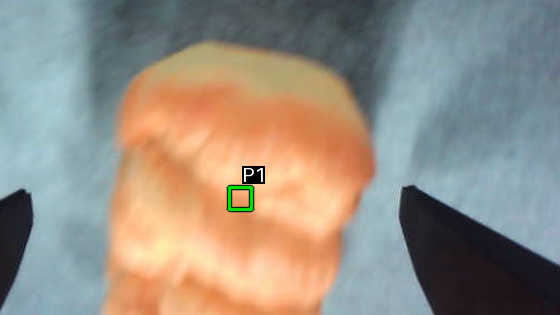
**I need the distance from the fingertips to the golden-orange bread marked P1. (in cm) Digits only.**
2.1

